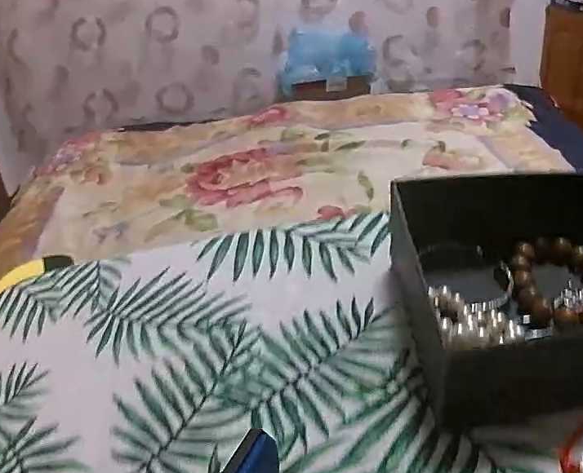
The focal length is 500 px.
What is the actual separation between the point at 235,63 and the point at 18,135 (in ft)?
3.428

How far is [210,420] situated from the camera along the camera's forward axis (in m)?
0.225

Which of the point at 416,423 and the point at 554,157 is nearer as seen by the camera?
the point at 416,423

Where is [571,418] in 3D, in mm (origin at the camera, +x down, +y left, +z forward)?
(82, -124, 190)

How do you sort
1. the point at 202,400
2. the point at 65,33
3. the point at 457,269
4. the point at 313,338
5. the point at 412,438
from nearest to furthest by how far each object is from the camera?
1. the point at 412,438
2. the point at 202,400
3. the point at 313,338
4. the point at 457,269
5. the point at 65,33

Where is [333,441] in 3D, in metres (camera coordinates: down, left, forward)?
(0.089, -0.016, 0.206)

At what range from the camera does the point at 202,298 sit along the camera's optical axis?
0.991 ft

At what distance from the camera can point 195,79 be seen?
6.614 ft

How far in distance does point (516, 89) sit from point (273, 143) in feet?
2.506

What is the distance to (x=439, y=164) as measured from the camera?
1.054 m

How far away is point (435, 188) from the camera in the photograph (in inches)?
10.62

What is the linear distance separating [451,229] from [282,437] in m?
0.153

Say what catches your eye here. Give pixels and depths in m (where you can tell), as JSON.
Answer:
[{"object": "open square black box", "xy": [565, 370], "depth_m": 0.174}, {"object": "small blue plush", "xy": [328, 56], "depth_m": 1.947}, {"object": "thin silver bangle", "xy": [463, 260]}, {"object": "white palm-leaf printed cloth", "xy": [124, 370], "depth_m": 0.261}, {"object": "brown wooden bead bracelet", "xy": [577, 280]}, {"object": "floral bedspread", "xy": [271, 174], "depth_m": 1.100}]

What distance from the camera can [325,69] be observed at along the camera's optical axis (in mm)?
1936

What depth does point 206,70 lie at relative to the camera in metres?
2.000

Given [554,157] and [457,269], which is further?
[554,157]

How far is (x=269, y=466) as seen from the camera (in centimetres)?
10.8

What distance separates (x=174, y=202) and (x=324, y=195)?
12.76 inches
